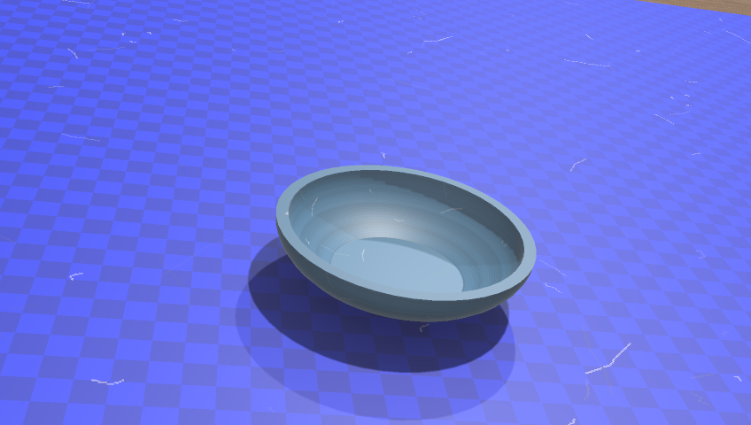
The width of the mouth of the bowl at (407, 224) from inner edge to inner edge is 8.4 centimetres.
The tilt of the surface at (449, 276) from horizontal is 0 deg.
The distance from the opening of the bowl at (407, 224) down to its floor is 2.0 centimetres.
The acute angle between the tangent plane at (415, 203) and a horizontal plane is 49 deg.
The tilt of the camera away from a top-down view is 62 deg.
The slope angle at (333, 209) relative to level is 43 deg.
